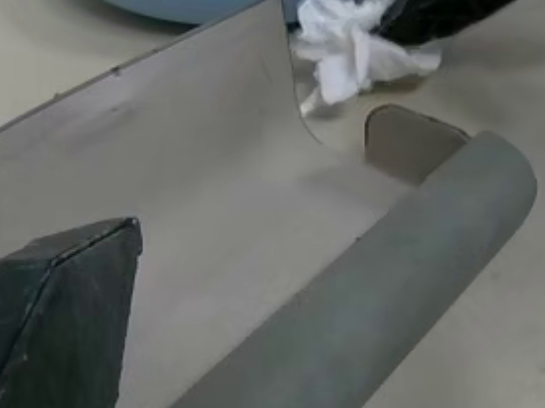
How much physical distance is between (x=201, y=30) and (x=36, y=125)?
0.050m

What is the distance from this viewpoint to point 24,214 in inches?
6.87

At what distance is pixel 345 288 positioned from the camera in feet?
0.570

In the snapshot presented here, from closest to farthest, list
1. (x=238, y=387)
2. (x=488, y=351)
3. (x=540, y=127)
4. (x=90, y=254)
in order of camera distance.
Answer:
(x=90, y=254), (x=238, y=387), (x=488, y=351), (x=540, y=127)

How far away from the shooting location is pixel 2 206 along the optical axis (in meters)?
0.170

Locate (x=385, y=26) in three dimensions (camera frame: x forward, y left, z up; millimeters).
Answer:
(298, -44, 69)

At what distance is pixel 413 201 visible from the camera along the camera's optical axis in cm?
19.7

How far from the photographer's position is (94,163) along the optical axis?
0.186 meters

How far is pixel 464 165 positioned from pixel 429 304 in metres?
0.043

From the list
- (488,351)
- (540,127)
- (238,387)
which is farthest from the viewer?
(540,127)

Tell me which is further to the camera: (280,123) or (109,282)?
(280,123)

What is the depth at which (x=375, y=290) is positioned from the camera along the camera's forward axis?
175 mm

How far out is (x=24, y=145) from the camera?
6.59 inches

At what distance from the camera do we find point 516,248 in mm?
225

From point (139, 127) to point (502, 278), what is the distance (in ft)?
0.349

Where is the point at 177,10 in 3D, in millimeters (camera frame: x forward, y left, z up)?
(331, 40, 82)

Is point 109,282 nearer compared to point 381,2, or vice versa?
point 109,282

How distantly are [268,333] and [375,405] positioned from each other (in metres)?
0.038

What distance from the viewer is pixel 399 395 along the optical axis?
18.7 centimetres

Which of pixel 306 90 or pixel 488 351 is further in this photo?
pixel 306 90

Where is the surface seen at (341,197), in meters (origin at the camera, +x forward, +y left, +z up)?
(0.241, -0.022, 0.002)

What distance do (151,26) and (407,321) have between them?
0.703 ft

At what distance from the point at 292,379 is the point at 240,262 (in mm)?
67
